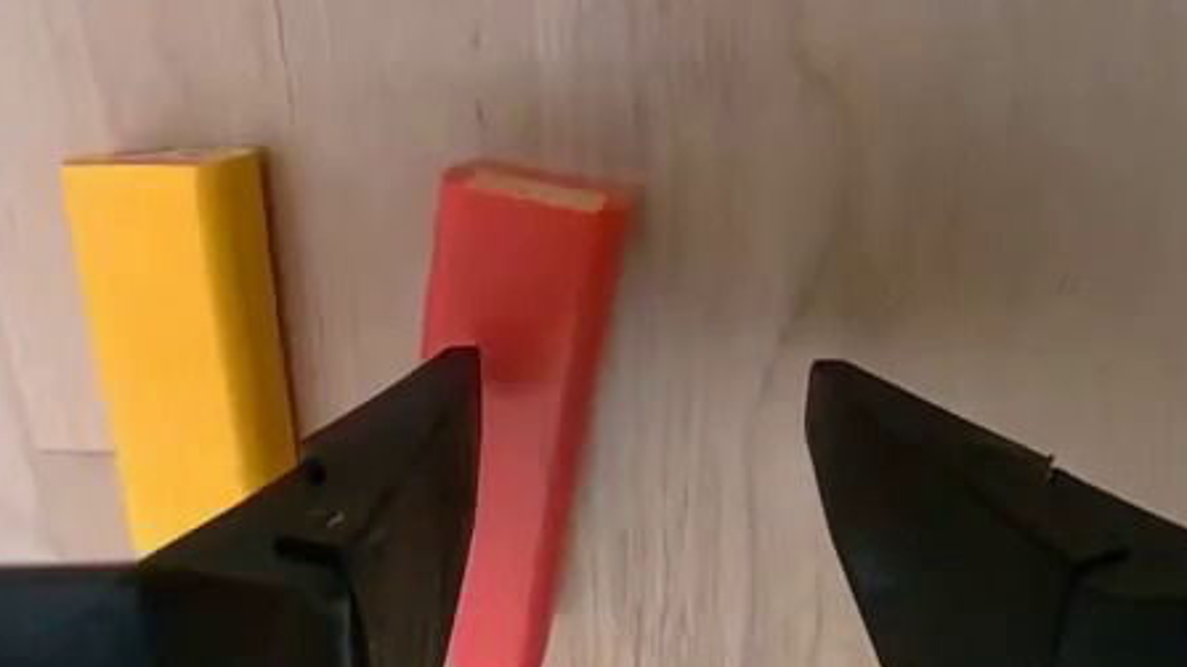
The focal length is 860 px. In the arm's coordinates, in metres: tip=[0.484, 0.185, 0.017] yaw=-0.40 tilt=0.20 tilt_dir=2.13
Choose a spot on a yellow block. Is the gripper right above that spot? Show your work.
Yellow block: pixel (200, 338)
Where the gripper would land: (677, 353)
Error right in the image: about -0.065 m
Error up in the image: about 0.005 m
Image right, in the arm's axes = (cos(yaw), sin(yaw)) = (cos(-0.40), sin(-0.40)) = (0.921, -0.389)
Image up, in the arm's axes = (-sin(yaw), cos(yaw)) = (0.389, 0.921)
Move = error right * image right + error up * image up = -0.065 * (0.921, -0.389) + 0.005 * (0.389, 0.921) = (-0.058, 0.030) m
New position = tip + move = (0.484, 0.185) + (-0.058, 0.030) = (0.426, 0.215) m
Distance to move = sqrt((-0.058)^2 + 0.030^2) = 0.065 m
Lined up (within 0.02 m)? 0.065 >= 0.02, so no
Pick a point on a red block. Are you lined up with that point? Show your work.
Red block: pixel (519, 402)
Where the gripper would land: (677, 353)
Error right in the image: about -0.020 m
Error up in the image: about -0.003 m
Image right, in the arm's axes = (cos(yaw), sin(yaw)) = (cos(-0.40), sin(-0.40)) = (0.921, -0.389)
Image up, in the arm's axes = (-sin(yaw), cos(yaw)) = (0.389, 0.921)
Move = error right * image right + error up * image up = -0.020 * (0.921, -0.389) + (-0.003) * (0.389, 0.921) = (-0.020, 0.005) m
New position = tip + move = (0.484, 0.185) + (-0.020, 0.005) = (0.464, 0.190) m
Distance to move = sqrt((-0.020)^2 + 0.005^2) = 0.021 m
Lined up (within 0.02 m)? 0.021 >= 0.02, so no
